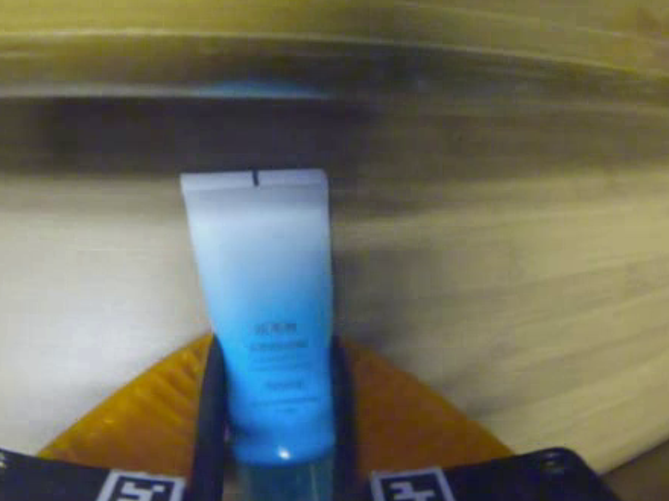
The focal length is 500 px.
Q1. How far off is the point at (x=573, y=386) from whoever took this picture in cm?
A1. 19.1 cm.

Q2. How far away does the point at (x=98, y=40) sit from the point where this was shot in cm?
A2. 5.6 cm.

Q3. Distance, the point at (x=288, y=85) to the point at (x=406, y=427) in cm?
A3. 8.5 cm.

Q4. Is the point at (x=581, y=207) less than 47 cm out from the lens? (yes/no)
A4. Yes.

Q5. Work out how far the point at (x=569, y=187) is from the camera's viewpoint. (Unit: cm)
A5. 20.4 cm.

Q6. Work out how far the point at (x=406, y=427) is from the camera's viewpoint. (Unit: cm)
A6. 10.5 cm.

